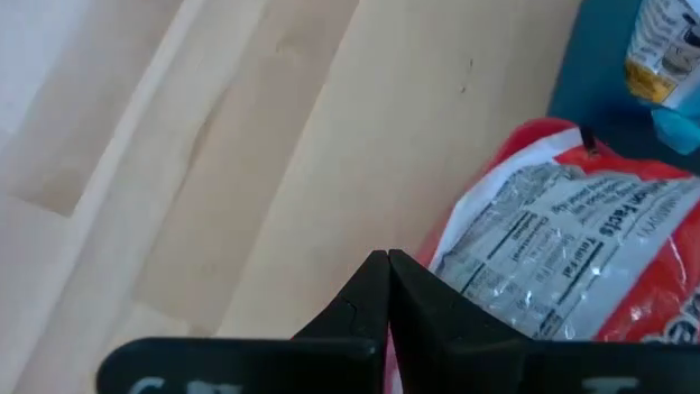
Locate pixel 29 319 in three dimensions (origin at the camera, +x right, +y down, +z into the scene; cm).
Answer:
(-15.6, 6.0, 17.5)

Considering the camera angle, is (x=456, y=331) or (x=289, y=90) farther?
(x=289, y=90)

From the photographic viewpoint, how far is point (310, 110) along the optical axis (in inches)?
7.87

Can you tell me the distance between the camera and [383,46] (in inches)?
8.21

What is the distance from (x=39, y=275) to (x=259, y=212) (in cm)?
11.2

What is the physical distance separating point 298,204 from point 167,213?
68mm

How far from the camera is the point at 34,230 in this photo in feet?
0.599

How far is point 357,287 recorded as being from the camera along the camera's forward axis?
78 mm

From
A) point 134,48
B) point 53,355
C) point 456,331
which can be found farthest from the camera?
point 134,48

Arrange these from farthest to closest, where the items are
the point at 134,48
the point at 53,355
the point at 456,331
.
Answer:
the point at 134,48, the point at 53,355, the point at 456,331

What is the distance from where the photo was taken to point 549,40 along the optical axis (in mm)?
213

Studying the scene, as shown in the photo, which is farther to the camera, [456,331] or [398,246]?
[398,246]

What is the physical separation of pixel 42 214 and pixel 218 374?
207mm

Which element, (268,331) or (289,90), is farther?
(289,90)

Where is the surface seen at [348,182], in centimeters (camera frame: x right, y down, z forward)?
(-0.1, -0.8, 19.4)

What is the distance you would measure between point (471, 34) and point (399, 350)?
192 millimetres

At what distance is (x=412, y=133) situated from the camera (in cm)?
20.0

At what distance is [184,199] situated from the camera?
18.9 centimetres

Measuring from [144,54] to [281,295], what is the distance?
15.3cm

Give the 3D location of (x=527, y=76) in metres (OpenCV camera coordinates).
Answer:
(0.103, -0.069, 0.209)

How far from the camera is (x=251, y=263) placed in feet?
0.604

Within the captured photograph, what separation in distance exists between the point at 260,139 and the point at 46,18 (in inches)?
5.54

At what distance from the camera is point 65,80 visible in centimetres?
19.7
